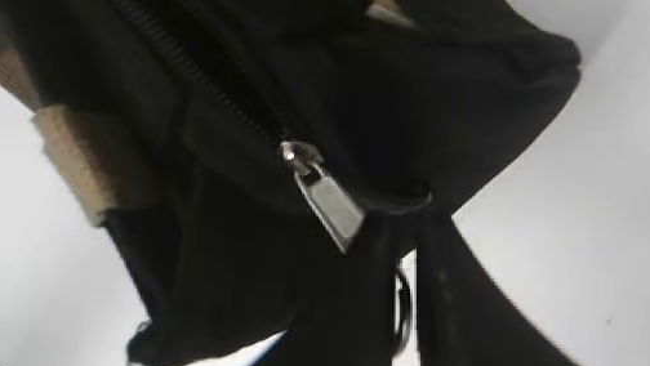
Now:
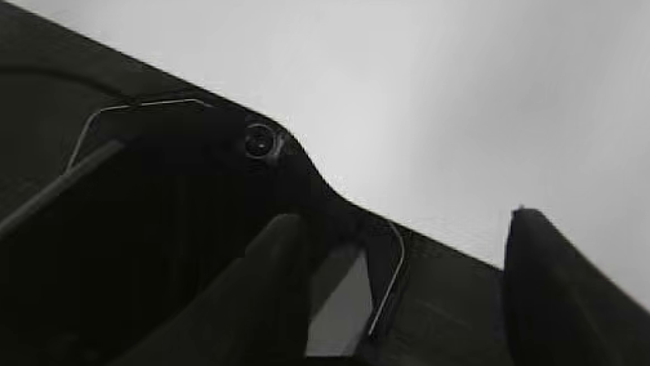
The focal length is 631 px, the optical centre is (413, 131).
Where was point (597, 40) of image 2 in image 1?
out of view
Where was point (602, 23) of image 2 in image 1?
out of view
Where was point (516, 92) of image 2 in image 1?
out of view
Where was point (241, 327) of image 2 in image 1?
on the gripper
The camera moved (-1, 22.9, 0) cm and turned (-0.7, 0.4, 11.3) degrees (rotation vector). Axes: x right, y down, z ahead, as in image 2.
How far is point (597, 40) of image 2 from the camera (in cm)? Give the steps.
In image 1: out of view, so can't triangulate
Estimated depth ≈ 32.5 cm
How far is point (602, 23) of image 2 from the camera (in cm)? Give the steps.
In image 1: out of view, so can't triangulate
Estimated depth ≈ 32.4 cm
